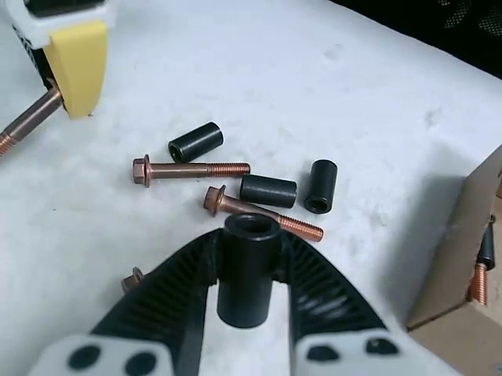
> What's the grasp width for the upright black sleeve?
Approximately 2 centimeters.
> Camera-to-upright black sleeve range?
I'd estimate 12 centimeters.
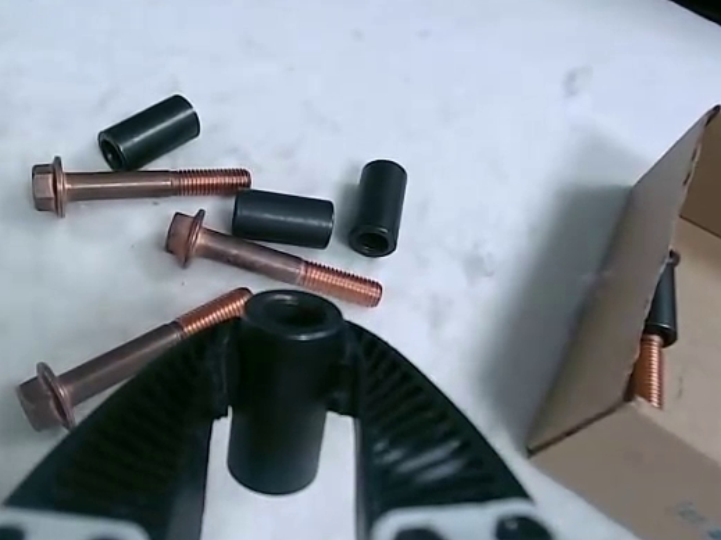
> What's the grasp width for the black sleeve?
Approximately 2 centimeters.
> Camera-to-black sleeve range?
I'd estimate 12 centimeters.
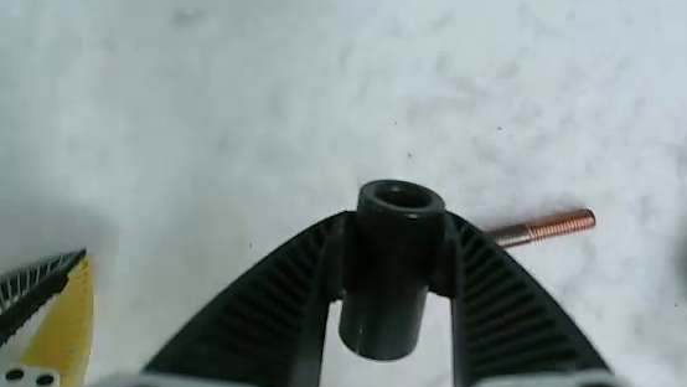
> Camera-to-copper bolt range?
I'd estimate 24 centimeters.
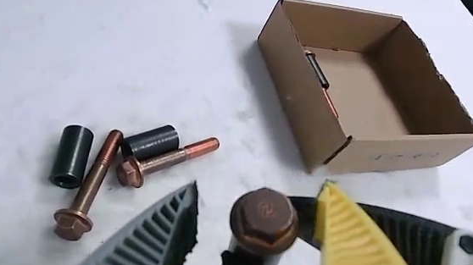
> Camera-to-loose sleeve range?
I'd estimate 22 centimeters.
